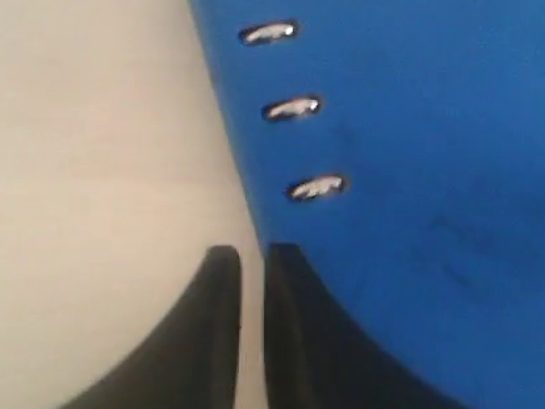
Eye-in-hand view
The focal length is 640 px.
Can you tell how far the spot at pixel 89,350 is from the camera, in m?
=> 0.157
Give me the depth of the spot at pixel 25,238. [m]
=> 0.160
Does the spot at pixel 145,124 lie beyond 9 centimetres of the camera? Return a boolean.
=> True
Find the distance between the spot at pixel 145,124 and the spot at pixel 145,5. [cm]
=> 3.4
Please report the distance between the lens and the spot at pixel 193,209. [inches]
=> 6.5
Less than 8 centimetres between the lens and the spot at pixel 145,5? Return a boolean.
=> False
